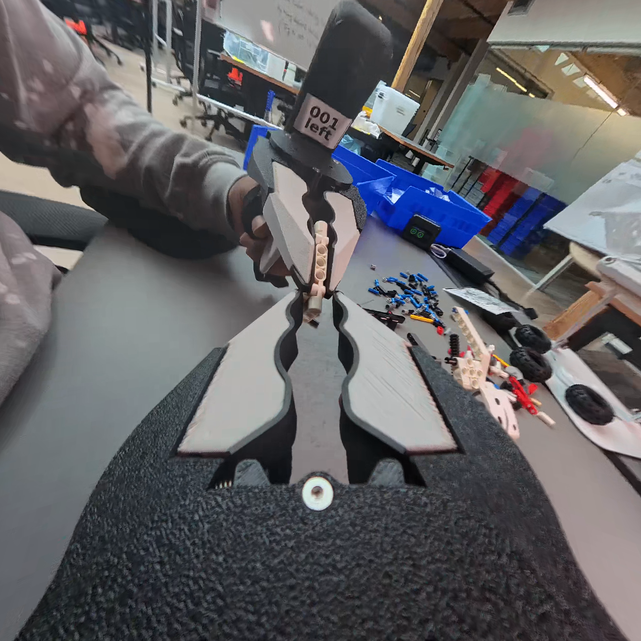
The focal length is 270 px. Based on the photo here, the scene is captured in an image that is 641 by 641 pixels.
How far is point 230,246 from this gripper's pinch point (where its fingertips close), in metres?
0.239

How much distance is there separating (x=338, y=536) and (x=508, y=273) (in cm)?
443.7

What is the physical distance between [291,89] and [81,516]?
119.68 inches

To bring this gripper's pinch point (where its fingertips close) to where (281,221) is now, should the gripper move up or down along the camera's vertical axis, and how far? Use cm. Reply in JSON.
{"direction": "up", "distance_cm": 4.2}

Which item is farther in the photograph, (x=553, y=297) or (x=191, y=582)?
(x=553, y=297)

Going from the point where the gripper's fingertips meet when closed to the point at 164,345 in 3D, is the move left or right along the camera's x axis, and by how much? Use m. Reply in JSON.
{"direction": "left", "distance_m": 0.125}

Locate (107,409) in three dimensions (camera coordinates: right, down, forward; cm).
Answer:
(-13.4, 5.6, 16.9)

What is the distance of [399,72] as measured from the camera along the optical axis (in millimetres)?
4551

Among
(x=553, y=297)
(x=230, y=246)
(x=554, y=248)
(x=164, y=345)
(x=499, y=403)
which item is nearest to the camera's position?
(x=499, y=403)

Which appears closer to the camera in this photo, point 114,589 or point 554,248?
point 114,589

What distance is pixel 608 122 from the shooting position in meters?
3.167

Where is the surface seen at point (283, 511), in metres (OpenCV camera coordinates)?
(-0.007, 0.035, 0.049)

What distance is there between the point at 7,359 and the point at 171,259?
171 millimetres

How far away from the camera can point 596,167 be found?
3.218 metres

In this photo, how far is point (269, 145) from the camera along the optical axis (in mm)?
197

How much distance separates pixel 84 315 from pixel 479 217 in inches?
32.03

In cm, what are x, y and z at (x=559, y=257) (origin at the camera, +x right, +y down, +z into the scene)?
(360.2, -95.3, 404.9)

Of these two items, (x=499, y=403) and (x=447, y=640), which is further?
(x=499, y=403)

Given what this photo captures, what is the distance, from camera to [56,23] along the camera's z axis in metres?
0.246

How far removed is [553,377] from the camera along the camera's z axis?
0.415m

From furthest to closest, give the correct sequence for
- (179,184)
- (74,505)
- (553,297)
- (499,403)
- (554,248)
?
(554,248) > (553,297) > (179,184) > (499,403) > (74,505)

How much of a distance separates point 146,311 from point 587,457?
498 mm

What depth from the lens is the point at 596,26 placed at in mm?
3227

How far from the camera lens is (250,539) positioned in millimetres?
46

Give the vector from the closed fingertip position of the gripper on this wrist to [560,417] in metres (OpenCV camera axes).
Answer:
(0.315, 0.141, 0.200)

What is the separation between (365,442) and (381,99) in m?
4.972

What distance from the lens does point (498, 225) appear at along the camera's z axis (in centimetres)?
448.8
